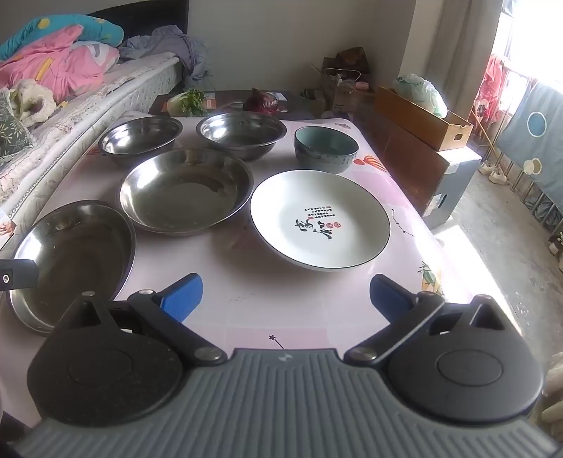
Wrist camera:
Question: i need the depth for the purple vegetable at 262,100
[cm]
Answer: Depth: 69.3 centimeters.

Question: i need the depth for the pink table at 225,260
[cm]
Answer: Depth: 29.9 centimeters.

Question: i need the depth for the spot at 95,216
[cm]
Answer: Depth: 28.2 centimeters.

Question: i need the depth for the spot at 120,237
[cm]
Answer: Depth: 27.2 centimeters.

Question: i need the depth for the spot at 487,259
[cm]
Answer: Depth: 104.7 centimeters.

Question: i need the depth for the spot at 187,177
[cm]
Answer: Depth: 40.1 centimeters.

